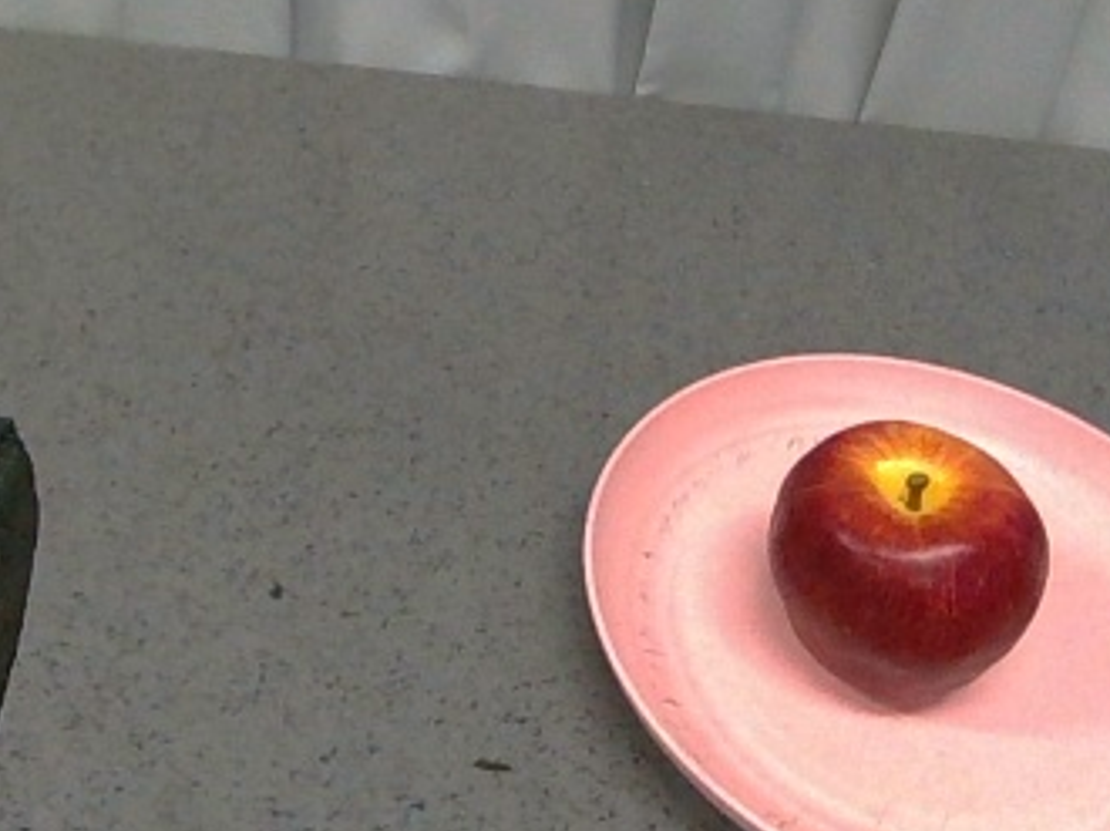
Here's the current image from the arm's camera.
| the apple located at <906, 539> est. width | 8 cm |
